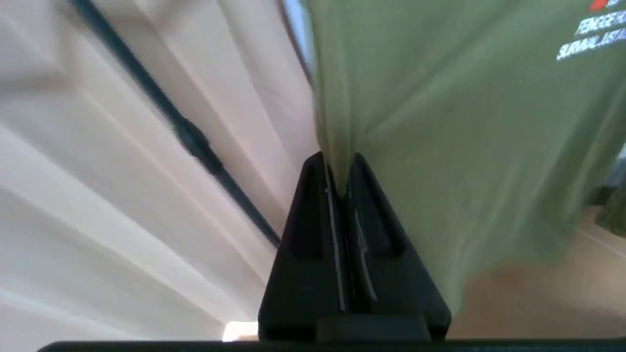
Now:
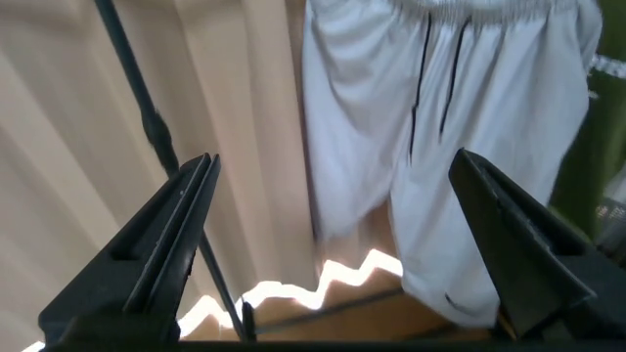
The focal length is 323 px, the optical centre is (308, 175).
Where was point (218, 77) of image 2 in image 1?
[213, 73]
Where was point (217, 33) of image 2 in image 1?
[197, 28]
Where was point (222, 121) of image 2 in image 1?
[231, 116]
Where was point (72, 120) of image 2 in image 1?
[98, 171]
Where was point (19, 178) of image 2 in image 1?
[68, 250]
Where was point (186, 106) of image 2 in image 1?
[194, 114]
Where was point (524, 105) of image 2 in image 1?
out of view
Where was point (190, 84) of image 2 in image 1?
[189, 91]
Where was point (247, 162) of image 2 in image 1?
[269, 147]
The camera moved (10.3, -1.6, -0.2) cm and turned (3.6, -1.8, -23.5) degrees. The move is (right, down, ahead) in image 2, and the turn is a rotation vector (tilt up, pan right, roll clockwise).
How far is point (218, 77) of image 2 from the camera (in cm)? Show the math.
In image 1: (213, 73)
Lens distortion: small
Corrected for the turn = (213, 73) rotated by (-3.6, 1.8, 23.5) degrees = (269, 69)
Parallax in x = 269 - 218 = 51 px
Pixels from centre = 269 - 308 = -39 px
Depth = (focal length * move right - pixels from centre * move ahead) / parallax = (323 * 10.3 - (-39) * (-0.2)) / 51 = (3326.9 - 7.8) / 51 = 3319.1 / 51 = 65.1 cm
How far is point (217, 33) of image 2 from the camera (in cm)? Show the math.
In image 1: (197, 28)
Lens distortion: small
Corrected for the turn = (197, 28) rotated by (-3.6, 1.8, 23.5) degrees = (272, 24)
Parallax in x = 272 - 217 = 55 px
Pixels from centre = 272 - 308 = -36 px
Depth = (focal length * move right - pixels from centre * move ahead) / parallax = (323 * 10.3 - (-36) * (-0.2)) / 55 = (3326.9 - 7.2) / 55 = 3319.7 / 55 = 60.4 cm
